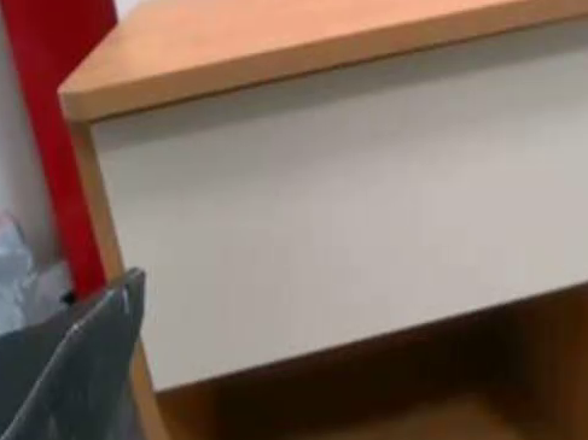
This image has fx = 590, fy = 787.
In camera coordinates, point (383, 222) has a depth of 38 cm.
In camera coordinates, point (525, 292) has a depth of 41 cm.
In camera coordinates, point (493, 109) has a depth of 36 cm.
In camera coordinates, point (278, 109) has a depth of 35 cm.
